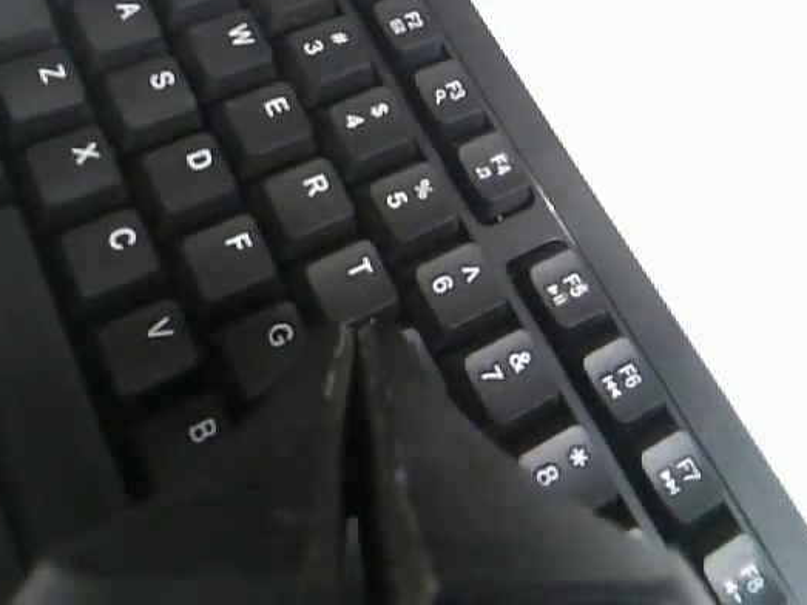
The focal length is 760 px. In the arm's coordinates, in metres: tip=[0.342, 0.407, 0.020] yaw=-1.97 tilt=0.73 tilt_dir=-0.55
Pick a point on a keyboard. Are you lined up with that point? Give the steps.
Keyboard: pixel (185, 114)
Where the gripper would land, going straight down: (339, 425)
Offset right in the picture ≈ -0.032 m
Offset up in the picture ≈ 0.059 m
Picture right, in the arm's axes = (cos(yaw), sin(yaw)) = (cos(-1.97), sin(-1.97)) = (-0.389, -0.921)
Picture up, in the arm's axes = (-sin(yaw), cos(yaw)) = (0.921, -0.389)
Move = offset right × picture right + offset up × picture up = -0.032 × (-0.389, -0.921) + 0.059 × (0.921, -0.389) = (0.067, 0.007) m
New position = tip + move = (0.342, 0.407) + (0.067, 0.007) = (0.409, 0.414) m
Length of the move = √(0.067² + 0.007²) = 0.067 m
Lined up (within 0.02 m)? 0.067 ≥ 0.02, so no
